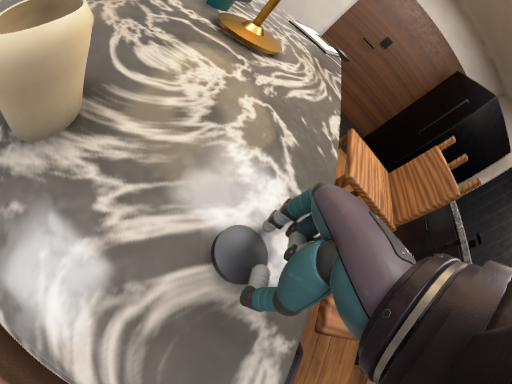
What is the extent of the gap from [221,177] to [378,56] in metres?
3.130

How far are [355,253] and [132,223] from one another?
0.159 metres

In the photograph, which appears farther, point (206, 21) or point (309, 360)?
point (309, 360)

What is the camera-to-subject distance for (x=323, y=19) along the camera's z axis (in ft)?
6.746

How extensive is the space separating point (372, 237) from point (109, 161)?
203 mm

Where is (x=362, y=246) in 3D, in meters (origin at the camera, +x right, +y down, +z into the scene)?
(0.044, 0.023, 0.077)

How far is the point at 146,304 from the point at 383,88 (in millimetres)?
3360

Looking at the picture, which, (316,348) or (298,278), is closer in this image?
(298,278)

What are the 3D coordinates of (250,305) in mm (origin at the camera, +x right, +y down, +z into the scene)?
(-4, 81, 135)

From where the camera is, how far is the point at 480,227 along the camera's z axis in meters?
1.247

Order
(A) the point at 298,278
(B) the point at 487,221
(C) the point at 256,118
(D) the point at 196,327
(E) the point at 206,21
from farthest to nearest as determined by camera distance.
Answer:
(B) the point at 487,221 → (E) the point at 206,21 → (C) the point at 256,118 → (D) the point at 196,327 → (A) the point at 298,278

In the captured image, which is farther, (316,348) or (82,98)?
(316,348)

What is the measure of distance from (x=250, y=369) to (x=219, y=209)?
0.159 m

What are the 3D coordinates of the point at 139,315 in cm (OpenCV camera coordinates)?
(-8.7, 9.3, 12.1)

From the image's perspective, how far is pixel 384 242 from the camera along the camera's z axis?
0.252 ft

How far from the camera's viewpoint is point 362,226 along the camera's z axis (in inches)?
3.42

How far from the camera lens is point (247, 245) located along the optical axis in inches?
7.35

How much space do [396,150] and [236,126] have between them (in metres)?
2.420

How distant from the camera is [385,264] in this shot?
6.7 cm

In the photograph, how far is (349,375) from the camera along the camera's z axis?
99.6 cm

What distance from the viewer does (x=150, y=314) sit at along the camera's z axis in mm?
127

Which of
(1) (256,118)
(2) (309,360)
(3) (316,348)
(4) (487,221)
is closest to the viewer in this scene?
(1) (256,118)

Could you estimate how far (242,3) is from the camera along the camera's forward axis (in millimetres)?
653
